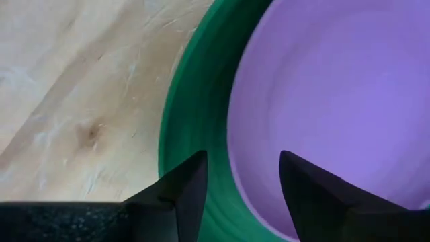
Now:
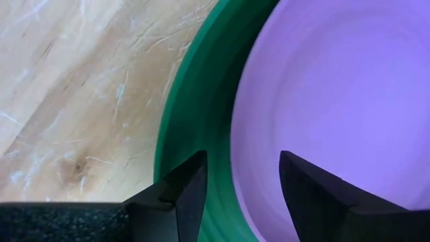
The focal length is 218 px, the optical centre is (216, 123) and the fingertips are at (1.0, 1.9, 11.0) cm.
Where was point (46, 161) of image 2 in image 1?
[64, 126]
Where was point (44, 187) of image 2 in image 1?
[62, 149]
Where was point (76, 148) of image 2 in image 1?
[91, 116]
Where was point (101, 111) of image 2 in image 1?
[114, 84]
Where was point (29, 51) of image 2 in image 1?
[54, 25]
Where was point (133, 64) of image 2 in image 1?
[145, 43]
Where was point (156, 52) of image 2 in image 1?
[166, 33]
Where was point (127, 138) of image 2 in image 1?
[136, 110]
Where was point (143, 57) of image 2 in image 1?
[154, 37]
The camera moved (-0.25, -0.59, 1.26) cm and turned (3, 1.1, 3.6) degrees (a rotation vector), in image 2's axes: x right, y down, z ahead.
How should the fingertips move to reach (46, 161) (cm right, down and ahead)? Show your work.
Match in image 1: (64, 126)
Lens distortion: small
Without the rotation = (64, 126) rotated by (-3, -1.1, -3.6) degrees = (58, 147)
Parallax in y = 147 − 161 = -14 px
Pixels from centre = 147 − 123 = 24 px
Depth = (focal length × move down − pixels from centre × move ahead) / parallax = (218 × (-0.59) − 24 × 1.26) / (-14) = (-128.62 − 30.24) / (-14) = -158.86 / (-14) = 11.3 cm
Right of the camera ≈ -9.0 cm
Down from the camera ≈ 2.1 cm
From the fingertips = (right, down, depth) − fingertips = (-9.0, 2.1, 11.3) − (1.0, 1.9, 11.0) = (-10.0, 0.2, 0.3) cm
Between the fingers? no
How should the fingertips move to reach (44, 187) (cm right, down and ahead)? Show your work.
Match in image 1: (62, 149)
Lens distortion: small
Without the rotation = (62, 149) rotated by (-3, -1.1, -3.6) degrees = (57, 171)
Parallax in y = 171 − 187 = -16 px
Pixels from centre = 171 − 123 = 48 px
Depth = (focal length × move down − pixels from centre × move ahead) / parallax = (218 × (-0.59) − 48 × 1.26) / (-16) = (-128.62 − 60.48) / (-16) = -189.1 / (-16) = 11.8 cm
Right of the camera ≈ -9.5 cm
Down from the camera ≈ 3.6 cm
From the fingertips = (right, down, depth) − fingertips = (-9.5, 3.6, 11.8) − (1.0, 1.9, 11.0) = (-10.5, 1.7, 0.8) cm
Between the fingers? no
